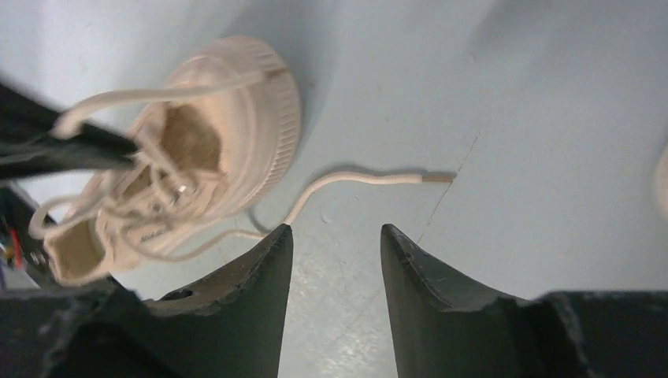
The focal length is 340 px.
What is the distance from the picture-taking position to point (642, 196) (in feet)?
0.577

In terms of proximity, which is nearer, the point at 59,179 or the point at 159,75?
the point at 159,75

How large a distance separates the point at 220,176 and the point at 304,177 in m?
0.061

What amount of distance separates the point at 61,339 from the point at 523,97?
210mm

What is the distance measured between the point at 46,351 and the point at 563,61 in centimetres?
21.9

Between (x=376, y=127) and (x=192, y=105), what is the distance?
122mm

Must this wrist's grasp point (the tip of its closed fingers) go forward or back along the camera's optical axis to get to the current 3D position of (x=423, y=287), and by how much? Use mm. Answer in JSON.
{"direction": "back", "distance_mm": 70}

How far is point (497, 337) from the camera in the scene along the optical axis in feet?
0.155

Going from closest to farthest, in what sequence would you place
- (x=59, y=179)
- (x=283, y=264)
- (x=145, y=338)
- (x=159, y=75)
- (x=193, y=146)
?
1. (x=145, y=338)
2. (x=283, y=264)
3. (x=193, y=146)
4. (x=159, y=75)
5. (x=59, y=179)

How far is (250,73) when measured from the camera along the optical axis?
0.649 ft

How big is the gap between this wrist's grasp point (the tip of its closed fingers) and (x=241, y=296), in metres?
0.077

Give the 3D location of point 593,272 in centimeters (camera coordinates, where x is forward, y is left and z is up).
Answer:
(19.6, -15.0, -4.9)

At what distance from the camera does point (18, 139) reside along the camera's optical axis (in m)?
0.134

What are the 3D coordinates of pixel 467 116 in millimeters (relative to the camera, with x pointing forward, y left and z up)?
(199, -77, 43)

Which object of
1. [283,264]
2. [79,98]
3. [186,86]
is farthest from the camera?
[79,98]

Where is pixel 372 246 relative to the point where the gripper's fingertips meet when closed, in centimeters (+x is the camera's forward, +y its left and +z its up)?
(9.9, -2.6, -2.4)

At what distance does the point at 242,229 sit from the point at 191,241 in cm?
6.5

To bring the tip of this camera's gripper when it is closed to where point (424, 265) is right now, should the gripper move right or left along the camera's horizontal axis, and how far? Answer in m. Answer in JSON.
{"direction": "right", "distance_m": 0.025}

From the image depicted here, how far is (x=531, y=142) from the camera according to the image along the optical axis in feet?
0.622

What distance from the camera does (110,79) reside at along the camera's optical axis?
304 mm

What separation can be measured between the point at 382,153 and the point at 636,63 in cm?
13.7

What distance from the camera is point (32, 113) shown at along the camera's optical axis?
138 millimetres

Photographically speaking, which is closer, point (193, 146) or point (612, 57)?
point (612, 57)

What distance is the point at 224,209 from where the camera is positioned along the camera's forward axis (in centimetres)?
24.7

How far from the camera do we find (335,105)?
22.9 cm

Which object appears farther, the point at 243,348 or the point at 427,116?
the point at 427,116

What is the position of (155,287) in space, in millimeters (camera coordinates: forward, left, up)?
(364, 196, -106)
